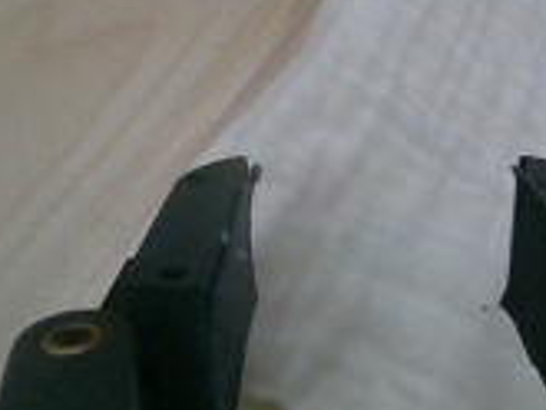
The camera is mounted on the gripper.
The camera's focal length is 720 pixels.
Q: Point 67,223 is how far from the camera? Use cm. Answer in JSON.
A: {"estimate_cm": 14.4}
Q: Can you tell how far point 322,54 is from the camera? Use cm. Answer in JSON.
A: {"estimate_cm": 16.0}
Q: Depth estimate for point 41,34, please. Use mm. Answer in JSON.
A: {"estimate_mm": 163}
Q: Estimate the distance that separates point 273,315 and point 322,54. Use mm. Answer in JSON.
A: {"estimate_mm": 60}
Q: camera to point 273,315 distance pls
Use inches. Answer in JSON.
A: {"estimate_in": 5.5}
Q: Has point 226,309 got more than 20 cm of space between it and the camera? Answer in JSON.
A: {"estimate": false}
